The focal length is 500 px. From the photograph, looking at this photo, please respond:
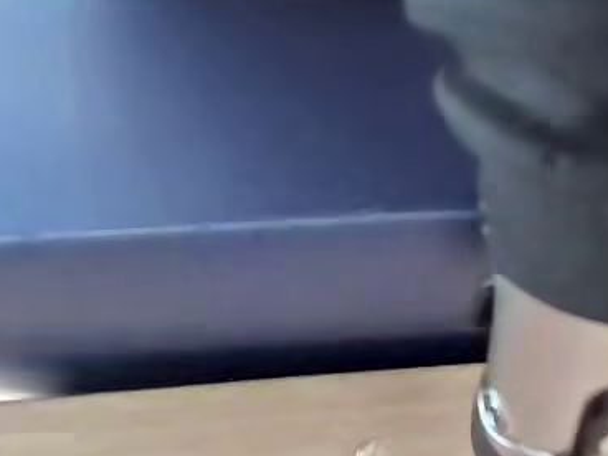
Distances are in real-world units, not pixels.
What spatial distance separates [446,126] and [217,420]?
0.191 feet

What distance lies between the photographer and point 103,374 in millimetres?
83

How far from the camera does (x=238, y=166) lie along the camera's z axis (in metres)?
0.070

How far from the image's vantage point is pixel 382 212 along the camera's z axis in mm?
64

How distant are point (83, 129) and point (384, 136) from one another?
0.143ft

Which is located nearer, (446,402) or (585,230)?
(585,230)

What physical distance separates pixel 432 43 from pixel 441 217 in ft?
0.111

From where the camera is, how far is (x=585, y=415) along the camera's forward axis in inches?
2.33

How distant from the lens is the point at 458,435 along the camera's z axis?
3.25 inches

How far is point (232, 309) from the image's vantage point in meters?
0.074

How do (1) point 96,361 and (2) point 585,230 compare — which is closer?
(2) point 585,230

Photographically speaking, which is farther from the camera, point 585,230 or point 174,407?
point 174,407

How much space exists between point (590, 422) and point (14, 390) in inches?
3.38

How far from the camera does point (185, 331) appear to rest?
7.7 centimetres

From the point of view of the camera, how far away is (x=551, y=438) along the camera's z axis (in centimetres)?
6.3

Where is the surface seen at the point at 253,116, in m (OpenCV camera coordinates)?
(-0.007, -0.017, 0.075)

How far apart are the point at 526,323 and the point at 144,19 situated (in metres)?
0.077

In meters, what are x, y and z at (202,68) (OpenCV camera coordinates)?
(-0.016, -0.025, 0.081)

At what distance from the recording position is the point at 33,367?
81 mm

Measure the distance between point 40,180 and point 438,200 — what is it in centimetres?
5.4

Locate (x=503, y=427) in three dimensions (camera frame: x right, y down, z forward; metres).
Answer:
(0.027, 0.027, 0.067)
